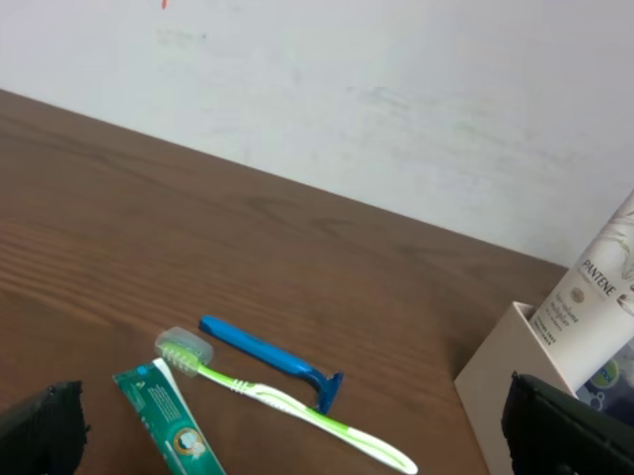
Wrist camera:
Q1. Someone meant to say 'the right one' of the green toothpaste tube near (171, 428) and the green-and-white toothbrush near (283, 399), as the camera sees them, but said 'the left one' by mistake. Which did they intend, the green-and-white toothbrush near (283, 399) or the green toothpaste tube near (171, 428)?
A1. the green-and-white toothbrush

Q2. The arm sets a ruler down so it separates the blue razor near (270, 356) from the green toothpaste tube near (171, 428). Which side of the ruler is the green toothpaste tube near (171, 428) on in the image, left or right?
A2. left

